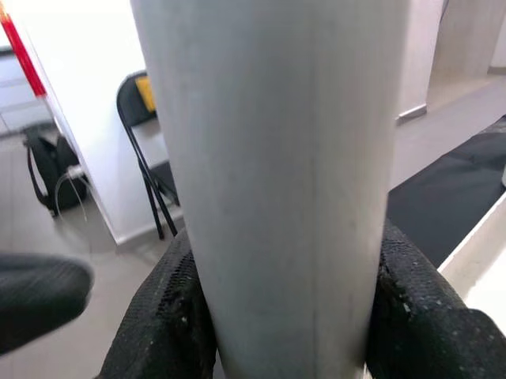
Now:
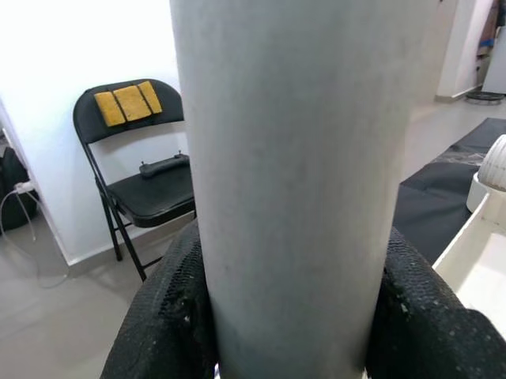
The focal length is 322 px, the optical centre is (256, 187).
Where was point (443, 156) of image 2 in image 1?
[494, 127]
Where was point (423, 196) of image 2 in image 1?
[468, 166]
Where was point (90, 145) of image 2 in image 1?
[133, 128]
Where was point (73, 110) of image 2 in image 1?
[117, 96]
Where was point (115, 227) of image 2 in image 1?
[158, 208]
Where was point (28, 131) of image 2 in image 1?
[77, 117]
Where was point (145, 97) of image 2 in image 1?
hidden
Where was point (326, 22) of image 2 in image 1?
out of view
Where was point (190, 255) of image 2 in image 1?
on the gripper
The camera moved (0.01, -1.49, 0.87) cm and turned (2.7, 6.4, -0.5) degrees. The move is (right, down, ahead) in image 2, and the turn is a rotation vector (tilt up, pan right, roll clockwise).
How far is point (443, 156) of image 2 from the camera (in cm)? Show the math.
Match in image 1: (494, 127)
Lens distortion: small
Corrected for the turn = (494, 127) rotated by (-2.7, -6.4, 0.5) degrees = (441, 148)
Parallax in y = 148 − 156 = -8 px, too small to triangulate
Estimated depth ≈ 50.1 cm
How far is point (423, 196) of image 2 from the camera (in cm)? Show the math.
Match in image 1: (468, 166)
Lens distortion: small
Corrected for the turn = (468, 166) rotated by (-2.7, -6.4, 0.5) degrees = (420, 184)
Parallax in y = 184 − 196 = -12 px
Pixels from centre = 184 − 187 = -3 px
Depth = (focal length × move down − pixels from centre × move ahead) ÷ parallax = (322 × (-1.49) − (-3) × 0.87) ÷ (-12) = (-479.78 − (-2.61)) ÷ (-12) = -477.17 ÷ (-12) = 39.8 cm
